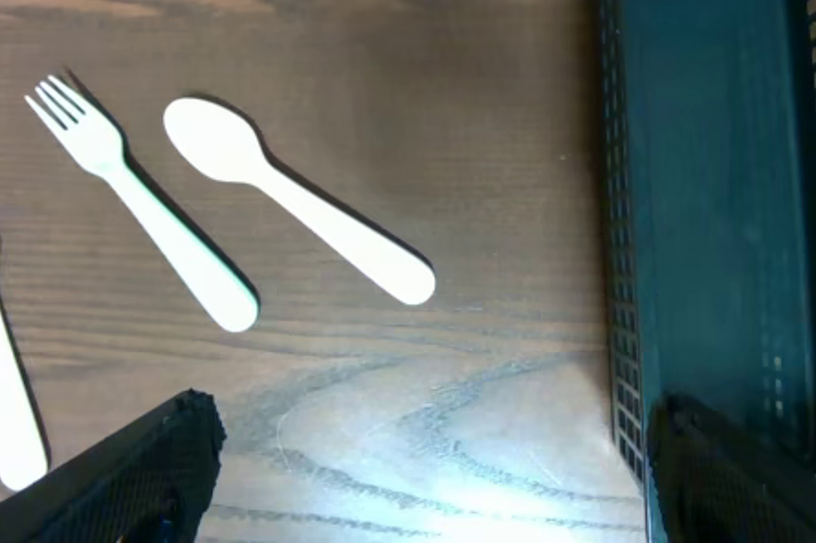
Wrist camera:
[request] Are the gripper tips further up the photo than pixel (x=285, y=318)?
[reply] no
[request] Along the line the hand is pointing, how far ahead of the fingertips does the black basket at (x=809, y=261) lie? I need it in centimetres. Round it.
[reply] approx. 19 cm
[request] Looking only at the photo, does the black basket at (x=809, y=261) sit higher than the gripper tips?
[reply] yes
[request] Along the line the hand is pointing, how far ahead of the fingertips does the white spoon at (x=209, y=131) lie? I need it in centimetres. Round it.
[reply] approx. 22 cm
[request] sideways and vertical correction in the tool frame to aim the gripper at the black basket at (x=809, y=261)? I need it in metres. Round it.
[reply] 0.19 m right / 0.08 m down
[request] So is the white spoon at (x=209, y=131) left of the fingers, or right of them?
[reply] left
